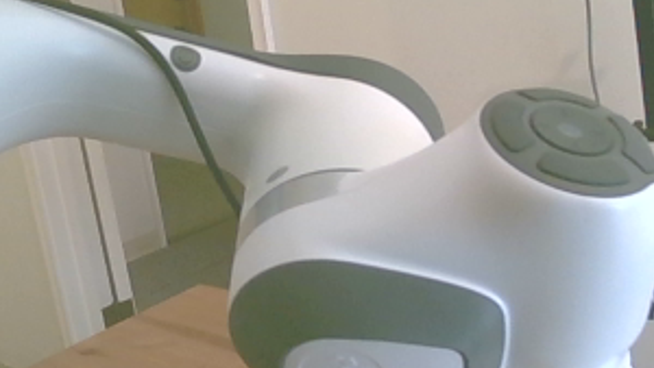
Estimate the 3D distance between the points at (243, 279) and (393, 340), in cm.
6.3
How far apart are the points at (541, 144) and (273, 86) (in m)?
0.147
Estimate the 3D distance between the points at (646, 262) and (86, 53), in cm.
24.8
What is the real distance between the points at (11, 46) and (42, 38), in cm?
1.7
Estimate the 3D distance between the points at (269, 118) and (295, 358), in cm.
12.6
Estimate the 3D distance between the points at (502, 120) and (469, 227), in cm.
4.1
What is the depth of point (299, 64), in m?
0.418
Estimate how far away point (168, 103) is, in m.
0.399
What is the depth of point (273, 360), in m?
0.331
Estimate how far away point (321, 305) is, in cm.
31.4
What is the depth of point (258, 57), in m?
0.416
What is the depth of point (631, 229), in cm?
30.5
